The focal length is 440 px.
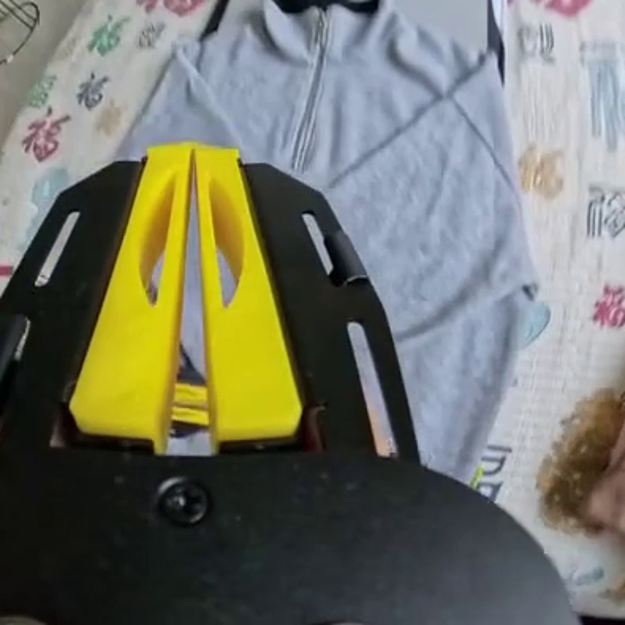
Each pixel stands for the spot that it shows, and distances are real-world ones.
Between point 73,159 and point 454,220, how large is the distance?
0.660m

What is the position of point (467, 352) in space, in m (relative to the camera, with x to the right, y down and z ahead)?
(0.180, 0.052, 0.526)

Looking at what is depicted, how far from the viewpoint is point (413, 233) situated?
21.28 inches

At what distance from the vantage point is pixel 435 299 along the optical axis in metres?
0.529

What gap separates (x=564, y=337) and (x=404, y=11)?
509mm

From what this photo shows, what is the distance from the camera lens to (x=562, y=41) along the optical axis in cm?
53.4

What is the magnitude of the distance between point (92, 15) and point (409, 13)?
734 millimetres

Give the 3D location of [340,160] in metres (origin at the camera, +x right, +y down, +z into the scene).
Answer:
(0.043, -0.197, 0.572)

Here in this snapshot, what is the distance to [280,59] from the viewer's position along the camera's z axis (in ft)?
2.013

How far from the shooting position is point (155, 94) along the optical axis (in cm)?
66.6

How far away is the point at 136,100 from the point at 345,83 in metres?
0.389

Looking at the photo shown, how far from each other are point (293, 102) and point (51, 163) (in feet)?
1.616

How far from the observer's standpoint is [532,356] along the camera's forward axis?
0.516m

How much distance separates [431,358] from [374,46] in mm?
432

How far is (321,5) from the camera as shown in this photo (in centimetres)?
58.2

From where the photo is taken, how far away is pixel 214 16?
2.230ft

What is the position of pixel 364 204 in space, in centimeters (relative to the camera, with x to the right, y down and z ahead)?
(6.8, -13.1, 55.6)

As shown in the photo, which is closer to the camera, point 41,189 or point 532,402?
point 532,402

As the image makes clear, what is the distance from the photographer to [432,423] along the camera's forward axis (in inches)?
20.60
